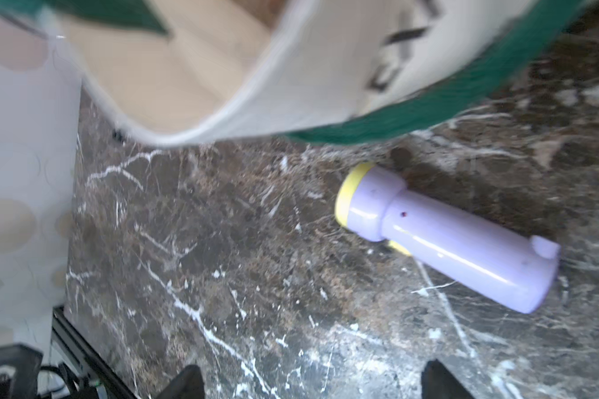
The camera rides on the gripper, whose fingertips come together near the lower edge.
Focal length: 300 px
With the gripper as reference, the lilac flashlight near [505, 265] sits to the right.
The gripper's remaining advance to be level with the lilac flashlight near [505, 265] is 6.4 centimeters.
